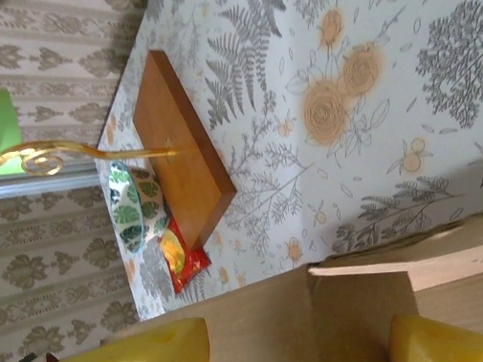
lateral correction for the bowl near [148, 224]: Left
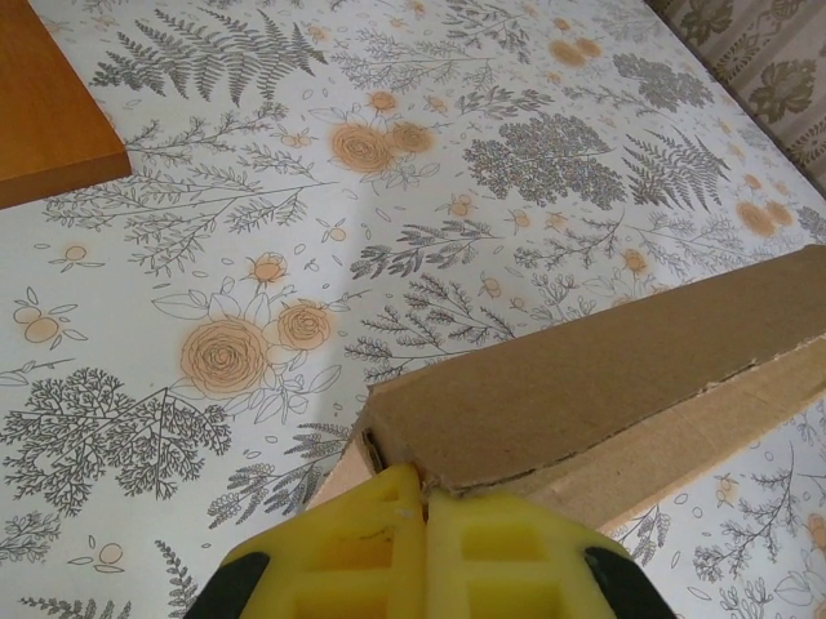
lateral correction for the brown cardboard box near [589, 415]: Right
